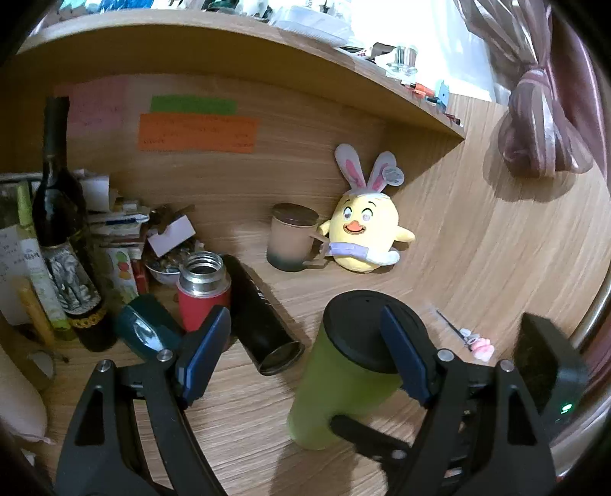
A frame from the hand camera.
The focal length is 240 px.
Operator: Is the spot at pixel column 286, row 89 in excess of 60 cm from the lens? Write 1 for yes and 0 for no.
Robot: 0
Operator: I need to know: is the spot at pixel column 302, row 269 nearer the camera than the spot at pixel column 254, row 345 is? Write 1 for yes and 0 for no.
Robot: 0
Operator: how far away is the spot at pixel column 186, row 104 from the camera in this shot
Give it in cm. Number only.
Robot: 28.4
Operator: Please estimate how far the spot at pixel column 242, row 285 lies from the spot at pixel column 286, row 89. Give it in cm. Number only.
Robot: 34.2
Operator: Depth check: is the spot at pixel column 449, row 71 in front of the spot at pixel column 242, row 285 from the camera's point of view? Write 1 for yes and 0 for no.
Robot: 0
Operator: i need the depth for the spot at pixel column 430, row 208
Give it in cm. Number only.
Robot: 44.5
Operator: What's the spatial distance between the spot at pixel column 254, row 345 and the spot at pixel column 430, row 208? Give it in cm. Number only.
Robot: 42.7
